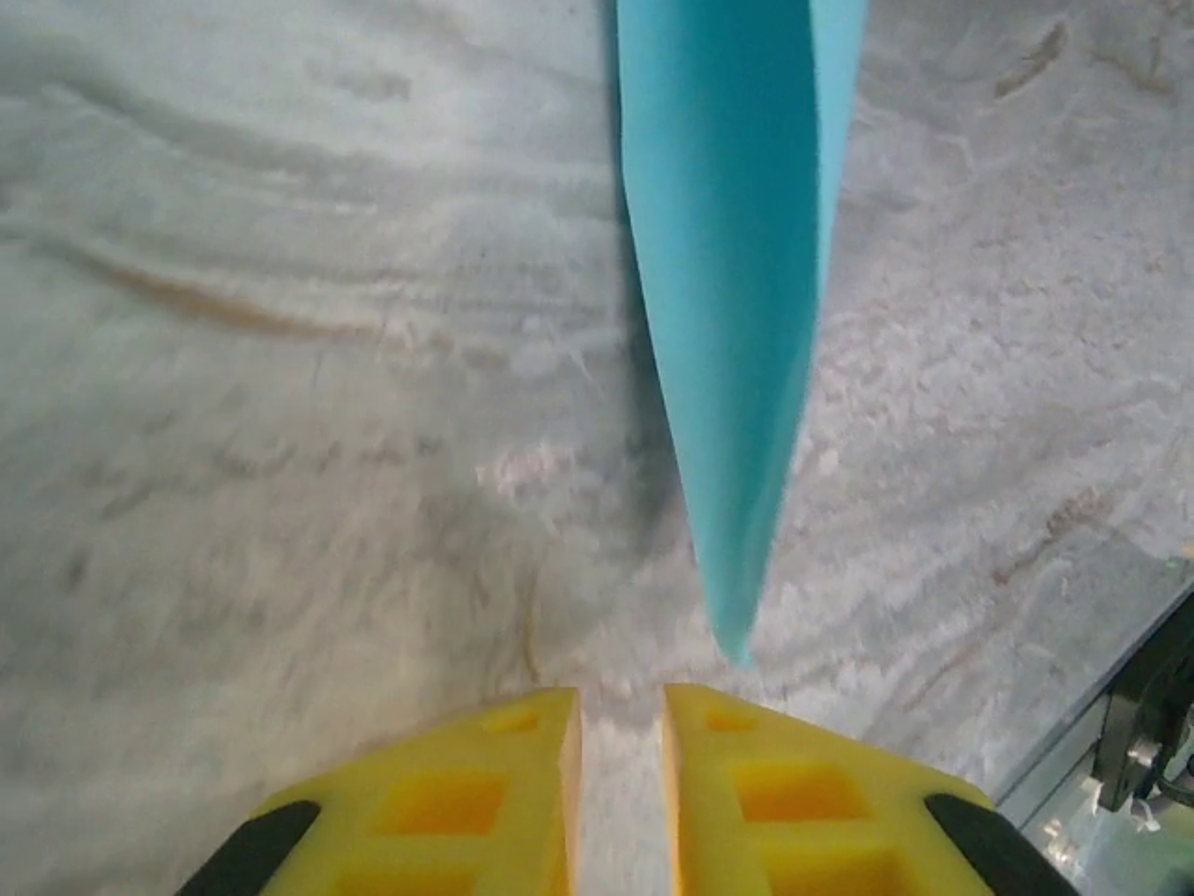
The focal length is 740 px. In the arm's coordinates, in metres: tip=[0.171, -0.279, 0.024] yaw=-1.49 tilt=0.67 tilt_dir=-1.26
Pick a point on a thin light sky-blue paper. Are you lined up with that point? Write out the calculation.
Thin light sky-blue paper: at (735, 84)
Spot straight below the gripper: (573, 688)
Error right in the picture ≈ 0.011 m
Error up in the picture ≈ 0.074 m
Picture right, in the arm's axes = (cos(yaw), sin(yaw)) = (cos(-1.49), sin(-1.49)) = (0.081, -0.997)
Picture up, in the arm's axes = (-sin(yaw), cos(yaw)) = (0.997, 0.081)
Move = error right × picture right + error up × picture up = 0.011 × (0.081, -0.997) + 0.074 × (0.997, 0.081) = (0.075, -0.005) m
Goal = tip + move = (0.171, -0.279) + (0.075, -0.005) = (0.246, -0.284) m
Distance to move = √(0.075² + (-0.005)²) = 0.075 m
Lined up (within 0.02 m)? 0.075 ≥ 0.02, so no
